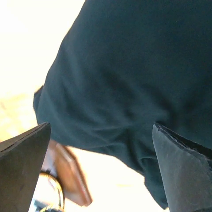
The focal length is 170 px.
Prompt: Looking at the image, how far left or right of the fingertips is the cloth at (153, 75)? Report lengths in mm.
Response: 38 mm right.

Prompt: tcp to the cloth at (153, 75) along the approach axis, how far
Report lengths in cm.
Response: 1.2 cm.

